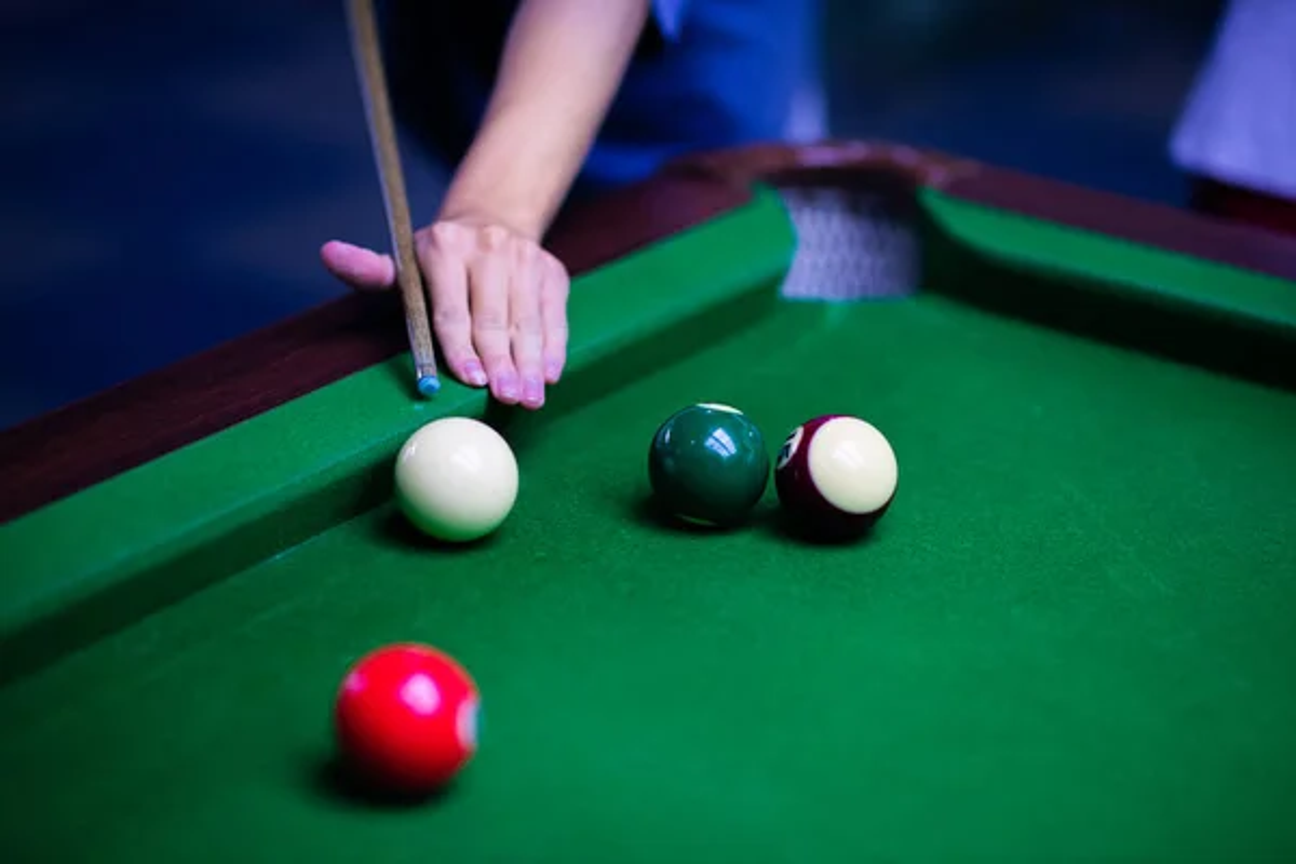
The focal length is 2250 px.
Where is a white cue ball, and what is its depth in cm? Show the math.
Pixel: (456, 480)
Edges: (415, 433), (497, 525)
Apparent size = √((497 - 415)² + (525 - 433)²) = 123 px
True size ≈ 5.6 cm
Distance = focal length × true size / apparent size = 2250 × 5.6 / 123 = 102.4 cm
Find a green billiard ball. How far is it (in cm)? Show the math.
Pixel: (709, 465)
Edges: (685, 409), (733, 523)
Apparent size = √((733 - 685)² + (523 - 409)²) = 124 px
True size ≈ 5.8 cm
Distance = focal length × true size / apparent size = 2250 × 5.8 / 124 = 105.2 cm
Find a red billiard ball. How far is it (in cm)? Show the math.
Pixel: (407, 718)
Edges: (394, 646), (422, 791)
Apparent size = √((422 - 394)² + (791 - 646)²) = 148 px
True size ≈ 5.7 cm
Distance = focal length × true size / apparent size = 2250 × 5.7 / 148 = 86.7 cm
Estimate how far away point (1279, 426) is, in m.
1.172
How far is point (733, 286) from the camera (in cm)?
124.0
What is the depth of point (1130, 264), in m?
1.258
